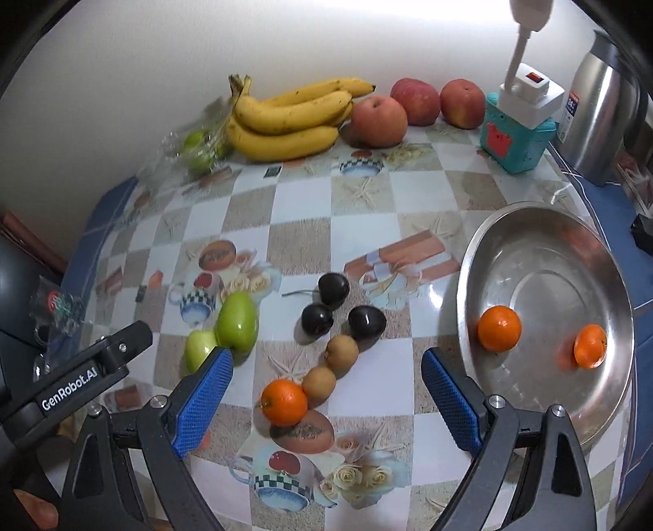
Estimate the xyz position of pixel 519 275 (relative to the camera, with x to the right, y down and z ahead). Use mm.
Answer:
(182, -5, 184)

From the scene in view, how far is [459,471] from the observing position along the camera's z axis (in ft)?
0.43

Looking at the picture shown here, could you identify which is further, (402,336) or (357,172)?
(357,172)

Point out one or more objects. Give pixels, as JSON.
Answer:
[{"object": "round steel pan", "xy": [543, 253]}]

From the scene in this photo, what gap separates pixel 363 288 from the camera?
214 mm

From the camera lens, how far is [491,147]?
0.24 meters

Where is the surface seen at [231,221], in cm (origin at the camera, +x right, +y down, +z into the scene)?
(-11.3, -7.1, 28.0)

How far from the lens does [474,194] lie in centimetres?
22.8

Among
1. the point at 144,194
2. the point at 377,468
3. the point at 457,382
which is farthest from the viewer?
the point at 144,194

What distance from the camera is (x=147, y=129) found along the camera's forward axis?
1.191 feet

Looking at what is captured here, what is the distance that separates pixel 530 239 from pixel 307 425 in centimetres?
27.2

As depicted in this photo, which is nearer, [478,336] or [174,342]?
[478,336]

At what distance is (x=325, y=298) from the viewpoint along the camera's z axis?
0.20 metres

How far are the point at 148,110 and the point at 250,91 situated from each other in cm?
23.7

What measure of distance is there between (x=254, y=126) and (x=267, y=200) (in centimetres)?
11.8

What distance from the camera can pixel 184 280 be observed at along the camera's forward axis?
26.4 centimetres

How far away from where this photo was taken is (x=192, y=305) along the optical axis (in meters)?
0.25
